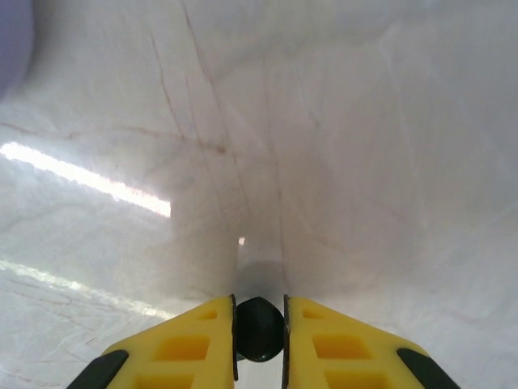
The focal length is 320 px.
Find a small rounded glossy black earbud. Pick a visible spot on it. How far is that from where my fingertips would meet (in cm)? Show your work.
Where the fingertips would meet: at (260, 315), depth ≈ 9.3 cm
Small rounded glossy black earbud: at (259, 332), depth ≈ 8.6 cm
Forward = object depth - fingertip depth = 8.6 - 9.3 = -0.7 cm
Right of the fingertips ≈ 0.0 cm
Down from the fingertips ≈ 0.2 cm
Total distance = √(forward² + right² + down²) = √((-0.7)² + 0.0² + 0.2²) = 0.7 cm
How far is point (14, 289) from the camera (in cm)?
9.5
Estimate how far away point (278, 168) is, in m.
0.08
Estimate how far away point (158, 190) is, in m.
0.08
